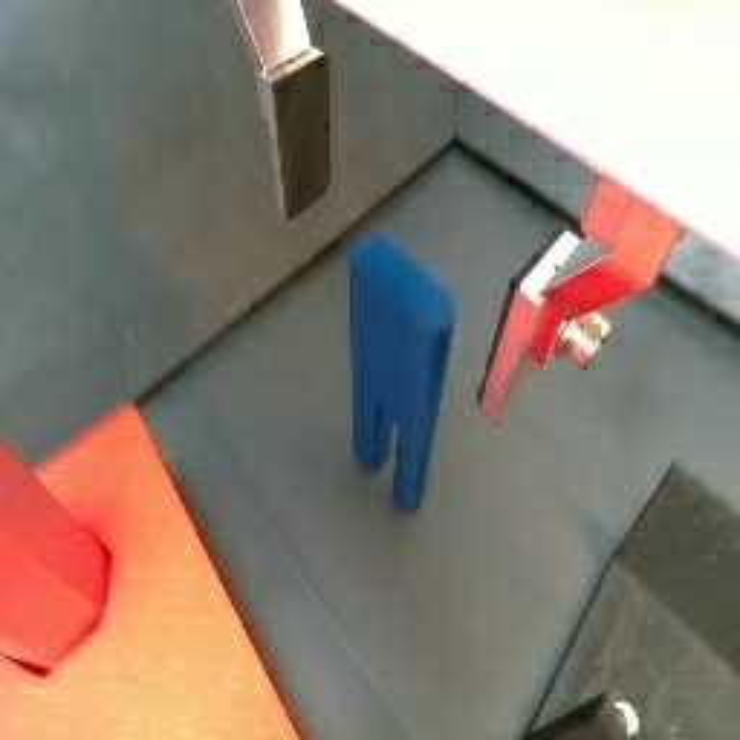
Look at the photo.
Query: Which is more close to camera, point x=440, y=620 or point x=582, y=397?
Result: Point x=440, y=620
Query: So how far away from us is point x=631, y=576 in this picture? Roughly is fine. Don't use digits.
Result: One hundred ninety-four millimetres
Query: Estimate the distance that separates point x=631, y=576 and point x=192, y=88. Roughly is fine. Don't use digits.
Result: Two hundred eighty-two millimetres
Query: Find the distance between point x=582, y=397 and point x=325, y=394. Roughly is fine. Don't use digits.
Result: One hundred forty-one millimetres
Query: Find the distance between point x=192, y=88 and the camera. Roughly is fine. Don't use digits.
Result: Two hundred forty-four millimetres
Query: So is point x=134, y=267 further from the camera than 160 millimetres, would you say? (yes/no)
Result: Yes
Query: Length of the straight line joining point x=440, y=620 and point x=137, y=30? Roughly is fine. Don't use digits.
Result: Two hundred sixty-one millimetres
